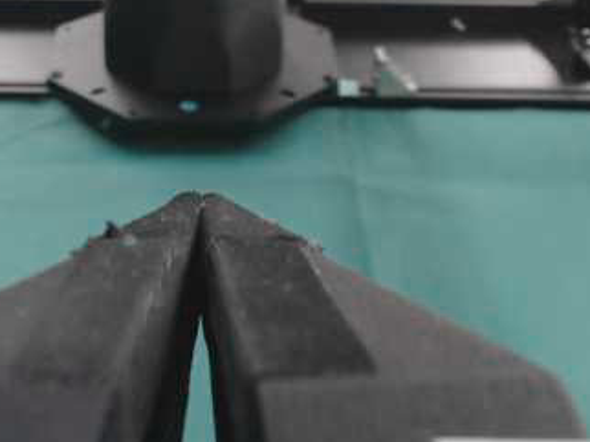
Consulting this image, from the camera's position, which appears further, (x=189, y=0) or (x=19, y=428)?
(x=189, y=0)

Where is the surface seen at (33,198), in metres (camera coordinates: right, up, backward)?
(-0.142, 0.012, -0.626)

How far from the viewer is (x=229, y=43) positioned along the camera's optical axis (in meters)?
0.690

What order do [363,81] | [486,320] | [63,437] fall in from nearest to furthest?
[63,437], [486,320], [363,81]

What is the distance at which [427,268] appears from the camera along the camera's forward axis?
2.001ft

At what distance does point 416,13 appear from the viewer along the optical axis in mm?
874

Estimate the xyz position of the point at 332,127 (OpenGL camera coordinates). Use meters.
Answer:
(0.023, 0.057, -0.713)

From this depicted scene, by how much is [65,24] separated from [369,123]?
224 millimetres

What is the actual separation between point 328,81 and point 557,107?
0.494 ft

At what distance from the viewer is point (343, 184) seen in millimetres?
663

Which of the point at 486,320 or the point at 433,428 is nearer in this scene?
the point at 433,428

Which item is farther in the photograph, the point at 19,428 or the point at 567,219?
the point at 567,219

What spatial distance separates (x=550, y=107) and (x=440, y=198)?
14.5cm

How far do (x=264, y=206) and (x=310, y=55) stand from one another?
0.175 meters

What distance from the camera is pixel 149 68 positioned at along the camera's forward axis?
0.697 metres

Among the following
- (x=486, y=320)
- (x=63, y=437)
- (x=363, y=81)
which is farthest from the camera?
(x=363, y=81)

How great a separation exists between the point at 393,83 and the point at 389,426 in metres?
0.714

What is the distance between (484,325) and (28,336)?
0.524 metres

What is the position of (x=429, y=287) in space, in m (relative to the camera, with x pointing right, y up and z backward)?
(0.068, -0.033, -0.599)

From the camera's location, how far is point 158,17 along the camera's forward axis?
0.676m

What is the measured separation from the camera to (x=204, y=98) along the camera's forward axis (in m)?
0.698

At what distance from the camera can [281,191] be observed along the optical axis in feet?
2.137

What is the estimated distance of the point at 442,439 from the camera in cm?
6.0
